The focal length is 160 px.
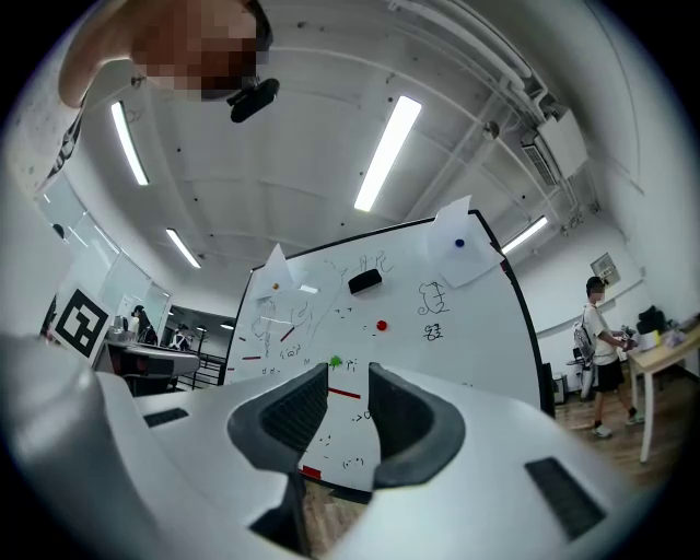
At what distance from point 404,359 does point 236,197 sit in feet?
11.212

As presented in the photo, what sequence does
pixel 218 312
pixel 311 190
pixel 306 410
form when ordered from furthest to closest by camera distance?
pixel 218 312, pixel 311 190, pixel 306 410

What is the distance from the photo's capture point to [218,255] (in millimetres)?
3429

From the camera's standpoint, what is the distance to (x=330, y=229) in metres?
3.114

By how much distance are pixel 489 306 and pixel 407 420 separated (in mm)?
482

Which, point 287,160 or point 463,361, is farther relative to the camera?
point 287,160

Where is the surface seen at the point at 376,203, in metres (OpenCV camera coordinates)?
(0.423, -1.238, 2.465)

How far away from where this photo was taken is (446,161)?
171.9 centimetres

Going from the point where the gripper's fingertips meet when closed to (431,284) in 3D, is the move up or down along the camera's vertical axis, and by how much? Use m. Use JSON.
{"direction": "up", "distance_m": 0.043}

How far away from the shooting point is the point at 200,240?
322.3cm

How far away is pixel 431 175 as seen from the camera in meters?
1.956

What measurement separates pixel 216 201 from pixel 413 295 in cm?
369.0

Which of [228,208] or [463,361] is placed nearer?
[463,361]

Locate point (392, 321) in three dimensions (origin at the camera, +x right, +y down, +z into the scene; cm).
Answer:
(12.5, 11.7, 47.6)

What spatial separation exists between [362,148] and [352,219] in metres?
1.234

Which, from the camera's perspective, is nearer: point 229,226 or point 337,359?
point 337,359

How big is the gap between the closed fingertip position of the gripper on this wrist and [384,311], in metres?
0.411

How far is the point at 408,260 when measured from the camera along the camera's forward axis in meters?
0.550

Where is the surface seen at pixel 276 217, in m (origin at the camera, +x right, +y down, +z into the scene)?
(-1.401, -1.226, 2.859)

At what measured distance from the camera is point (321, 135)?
1.707 m

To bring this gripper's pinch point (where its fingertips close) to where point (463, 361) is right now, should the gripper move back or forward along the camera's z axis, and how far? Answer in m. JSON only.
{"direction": "forward", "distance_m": 0.240}

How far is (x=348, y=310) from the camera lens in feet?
1.806

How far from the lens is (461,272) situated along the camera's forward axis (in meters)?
0.455

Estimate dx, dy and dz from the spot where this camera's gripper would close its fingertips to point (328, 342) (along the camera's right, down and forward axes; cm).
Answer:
(-6.3, 14.7, 41.2)

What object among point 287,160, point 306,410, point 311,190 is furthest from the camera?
point 311,190

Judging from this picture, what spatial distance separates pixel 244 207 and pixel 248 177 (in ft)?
2.088

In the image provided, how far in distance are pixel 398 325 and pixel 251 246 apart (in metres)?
4.009
